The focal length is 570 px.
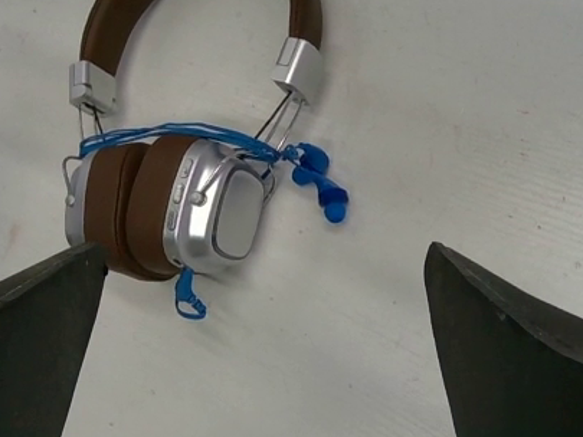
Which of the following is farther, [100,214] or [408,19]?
[408,19]

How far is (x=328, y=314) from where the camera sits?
309 millimetres

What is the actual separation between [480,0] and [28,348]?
10.86 inches

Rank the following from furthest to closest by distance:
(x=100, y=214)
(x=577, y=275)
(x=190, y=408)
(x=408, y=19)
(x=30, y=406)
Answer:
1. (x=190, y=408)
2. (x=408, y=19)
3. (x=100, y=214)
4. (x=577, y=275)
5. (x=30, y=406)

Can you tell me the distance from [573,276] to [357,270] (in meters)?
0.10

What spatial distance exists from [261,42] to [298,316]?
6.55 inches

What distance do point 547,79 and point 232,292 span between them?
8.05 inches

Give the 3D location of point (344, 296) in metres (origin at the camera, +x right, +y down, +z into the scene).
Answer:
(0.029, 0.042, 0.306)

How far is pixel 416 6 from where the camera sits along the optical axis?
306 millimetres

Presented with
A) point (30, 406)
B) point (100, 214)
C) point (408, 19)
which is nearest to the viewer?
point (30, 406)

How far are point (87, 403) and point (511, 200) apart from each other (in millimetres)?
286

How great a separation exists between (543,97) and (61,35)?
1.092 ft

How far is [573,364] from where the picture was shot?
77mm

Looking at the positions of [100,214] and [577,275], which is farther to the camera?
[100,214]

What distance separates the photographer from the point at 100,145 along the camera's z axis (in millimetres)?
321

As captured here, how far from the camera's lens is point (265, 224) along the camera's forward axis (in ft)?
1.08

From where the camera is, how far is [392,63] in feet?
1.01

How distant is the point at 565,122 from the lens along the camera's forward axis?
0.27 m

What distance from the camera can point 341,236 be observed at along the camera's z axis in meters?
0.31

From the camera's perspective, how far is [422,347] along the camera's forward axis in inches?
11.33

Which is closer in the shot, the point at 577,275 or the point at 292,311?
the point at 577,275

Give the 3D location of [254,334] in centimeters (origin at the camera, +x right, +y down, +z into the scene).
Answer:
(-2.1, 6.6, 32.5)

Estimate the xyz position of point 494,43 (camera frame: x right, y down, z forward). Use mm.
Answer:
(105, -90, 288)
